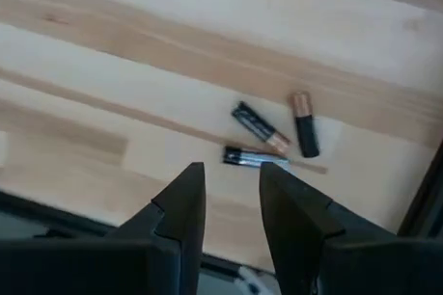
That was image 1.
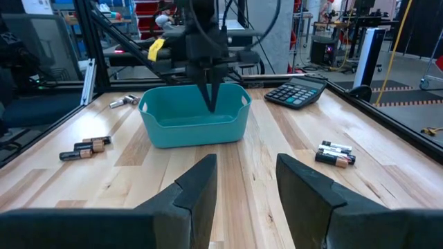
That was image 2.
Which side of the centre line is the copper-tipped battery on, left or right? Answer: left
